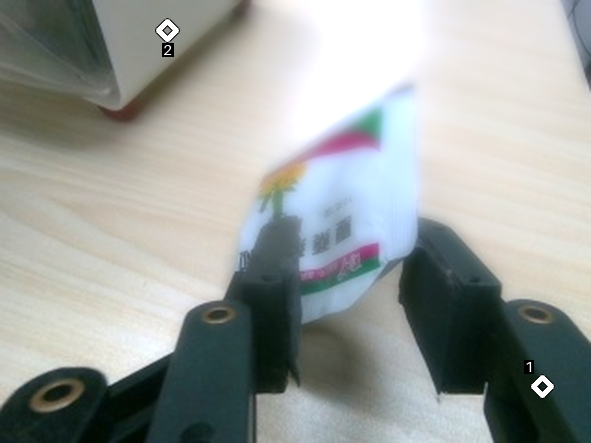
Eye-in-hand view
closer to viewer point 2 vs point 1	Point 1
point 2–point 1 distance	18.2cm
